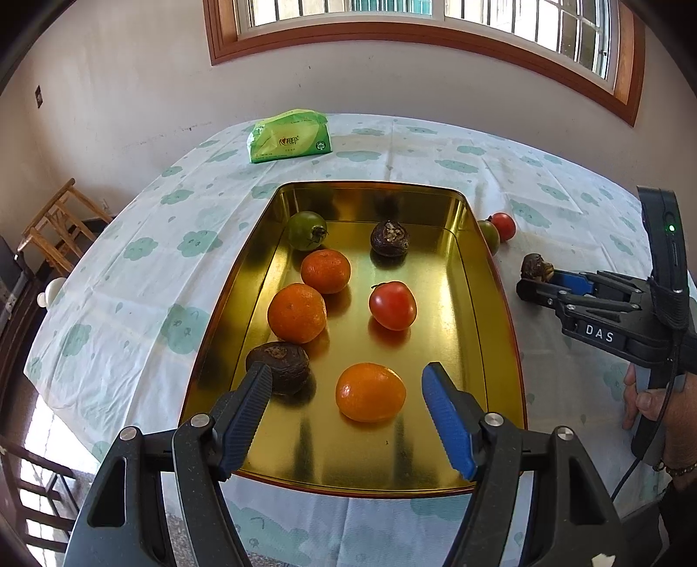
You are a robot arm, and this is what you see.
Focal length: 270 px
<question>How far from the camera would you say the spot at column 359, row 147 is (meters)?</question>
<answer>0.403 metres</answer>
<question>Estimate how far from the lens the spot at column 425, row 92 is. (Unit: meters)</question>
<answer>0.612 metres</answer>
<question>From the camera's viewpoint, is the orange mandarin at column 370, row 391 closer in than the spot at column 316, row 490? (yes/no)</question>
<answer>no</answer>
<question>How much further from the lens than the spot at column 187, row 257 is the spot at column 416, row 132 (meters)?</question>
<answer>0.207 metres</answer>
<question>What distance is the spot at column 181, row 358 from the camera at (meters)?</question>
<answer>0.180 metres</answer>
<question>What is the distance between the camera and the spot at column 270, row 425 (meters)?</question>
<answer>0.153 metres</answer>
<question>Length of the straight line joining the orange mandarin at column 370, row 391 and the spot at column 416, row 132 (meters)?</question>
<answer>0.516 metres</answer>
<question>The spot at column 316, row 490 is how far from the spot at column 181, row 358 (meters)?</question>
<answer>0.153 metres</answer>
